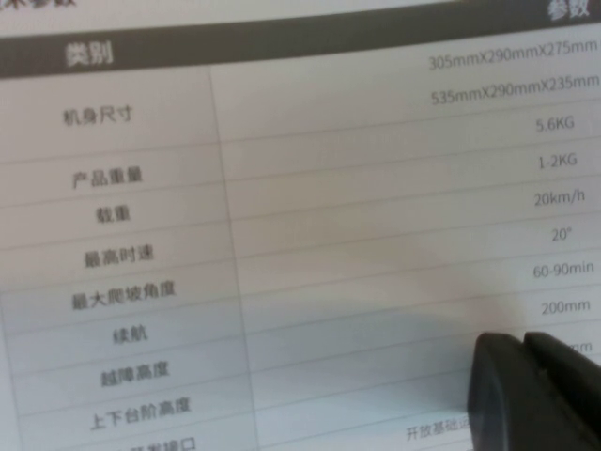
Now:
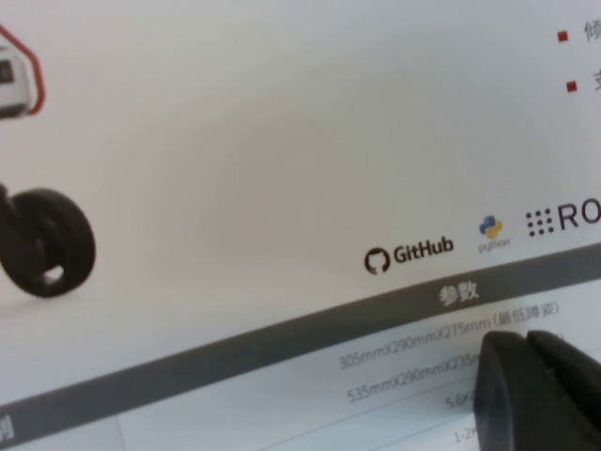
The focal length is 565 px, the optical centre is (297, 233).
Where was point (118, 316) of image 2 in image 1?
out of view
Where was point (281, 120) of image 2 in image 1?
out of view
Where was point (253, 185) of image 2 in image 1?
out of view
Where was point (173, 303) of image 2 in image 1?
out of view
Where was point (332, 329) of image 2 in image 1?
[449, 27]
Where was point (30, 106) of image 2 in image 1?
out of view
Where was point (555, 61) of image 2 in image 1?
out of view
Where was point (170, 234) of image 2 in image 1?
out of view
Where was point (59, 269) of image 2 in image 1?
out of view
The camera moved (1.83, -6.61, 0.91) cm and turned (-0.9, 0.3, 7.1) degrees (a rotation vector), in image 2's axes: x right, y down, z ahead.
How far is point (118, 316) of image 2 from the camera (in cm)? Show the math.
Same point in image 1: out of view, so can't triangulate
Depth by eye ≈ 10.2 cm
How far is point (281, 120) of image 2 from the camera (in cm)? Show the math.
Same point in image 1: out of view, so can't triangulate
Depth by eye ≈ 10.6 cm
